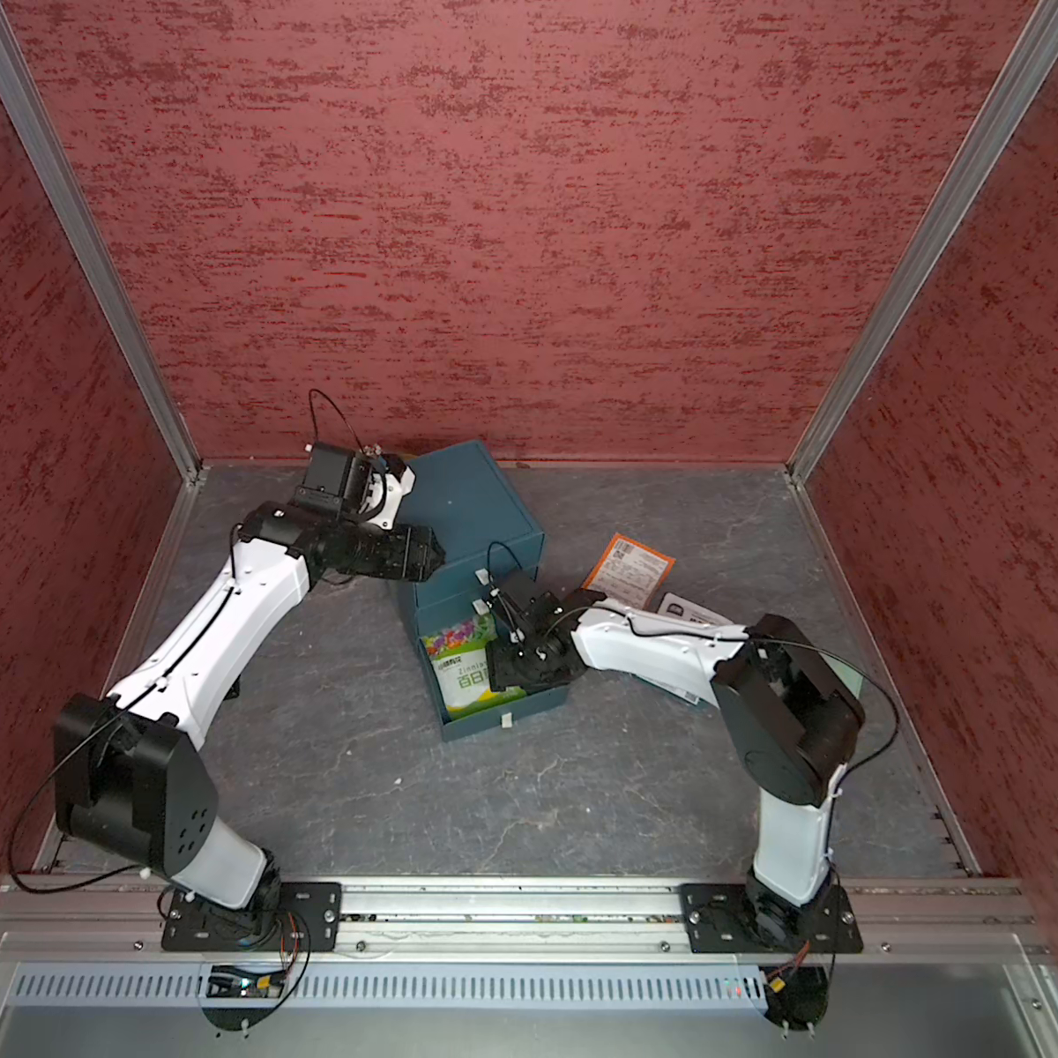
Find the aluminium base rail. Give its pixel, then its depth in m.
(390, 922), 0.767 m
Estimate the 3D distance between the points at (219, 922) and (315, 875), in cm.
12.6
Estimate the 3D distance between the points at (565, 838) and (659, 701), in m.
0.242
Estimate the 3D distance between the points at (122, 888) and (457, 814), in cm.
41.8
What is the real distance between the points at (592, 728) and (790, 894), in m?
0.321
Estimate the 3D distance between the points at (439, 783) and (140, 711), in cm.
50.5
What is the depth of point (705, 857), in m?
0.805
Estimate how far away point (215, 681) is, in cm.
47.7
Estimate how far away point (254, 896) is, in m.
0.645
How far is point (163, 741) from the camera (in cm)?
42.0
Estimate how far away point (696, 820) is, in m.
0.832
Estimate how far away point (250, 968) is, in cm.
74.6
